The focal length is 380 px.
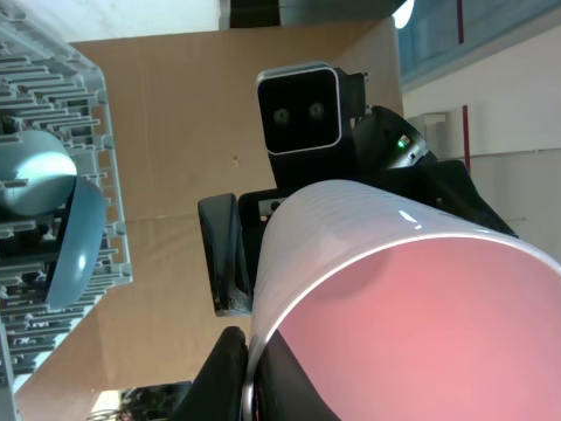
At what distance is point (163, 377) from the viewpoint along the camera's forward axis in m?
0.91

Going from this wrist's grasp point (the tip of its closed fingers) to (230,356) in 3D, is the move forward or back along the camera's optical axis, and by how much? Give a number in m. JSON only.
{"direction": "back", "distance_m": 0.020}

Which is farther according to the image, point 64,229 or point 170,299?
point 170,299

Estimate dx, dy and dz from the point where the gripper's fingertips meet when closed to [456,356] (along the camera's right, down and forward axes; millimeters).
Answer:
(61, 10, 23)

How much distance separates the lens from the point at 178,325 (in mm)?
903

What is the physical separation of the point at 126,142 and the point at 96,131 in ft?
0.26

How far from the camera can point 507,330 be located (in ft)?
0.34

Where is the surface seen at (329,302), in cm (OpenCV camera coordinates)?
(1.8, 3.5, 14.6)

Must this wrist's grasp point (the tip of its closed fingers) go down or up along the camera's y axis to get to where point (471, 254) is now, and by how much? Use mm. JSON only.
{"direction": "up", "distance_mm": 22}

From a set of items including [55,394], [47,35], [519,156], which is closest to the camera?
[47,35]

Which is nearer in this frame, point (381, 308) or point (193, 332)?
point (381, 308)

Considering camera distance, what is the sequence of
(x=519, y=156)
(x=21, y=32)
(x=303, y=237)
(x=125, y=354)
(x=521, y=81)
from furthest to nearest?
(x=519, y=156)
(x=521, y=81)
(x=125, y=354)
(x=21, y=32)
(x=303, y=237)

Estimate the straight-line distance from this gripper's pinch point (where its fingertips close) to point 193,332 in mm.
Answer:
882

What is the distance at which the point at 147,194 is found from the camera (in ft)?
2.81

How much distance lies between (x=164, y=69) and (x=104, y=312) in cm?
57.9

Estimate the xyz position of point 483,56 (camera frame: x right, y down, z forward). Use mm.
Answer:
(1114, -849, 2169)

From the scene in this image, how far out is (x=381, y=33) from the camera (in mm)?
916

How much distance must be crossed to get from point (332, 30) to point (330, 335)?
0.89m

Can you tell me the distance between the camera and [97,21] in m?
0.73

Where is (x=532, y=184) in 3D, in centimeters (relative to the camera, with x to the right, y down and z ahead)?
(149.7, -15.7, 236.7)

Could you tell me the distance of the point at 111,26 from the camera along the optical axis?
75.2cm

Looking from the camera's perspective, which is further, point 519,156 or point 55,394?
point 519,156

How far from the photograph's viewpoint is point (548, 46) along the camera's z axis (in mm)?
1870

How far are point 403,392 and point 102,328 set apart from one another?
0.90m

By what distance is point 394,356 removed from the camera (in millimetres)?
133

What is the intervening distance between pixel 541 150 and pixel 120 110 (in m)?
2.31

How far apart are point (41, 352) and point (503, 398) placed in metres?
0.53
